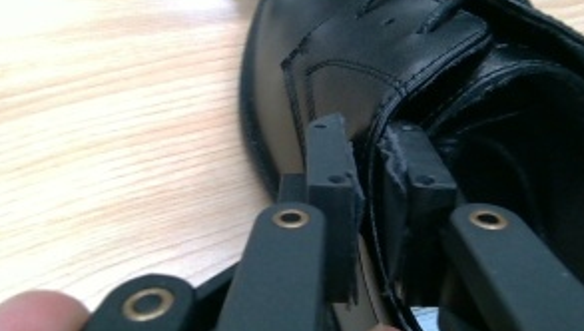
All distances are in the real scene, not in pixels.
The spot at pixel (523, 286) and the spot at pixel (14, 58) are 10 in apart.
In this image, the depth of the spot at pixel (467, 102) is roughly 4 in.
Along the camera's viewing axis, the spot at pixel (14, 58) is 9 in out.
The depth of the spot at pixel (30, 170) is 8 in.
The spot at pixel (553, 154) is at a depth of 5 in.
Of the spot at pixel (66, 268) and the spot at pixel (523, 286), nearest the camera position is the spot at pixel (523, 286).
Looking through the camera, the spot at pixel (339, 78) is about 5 in away.
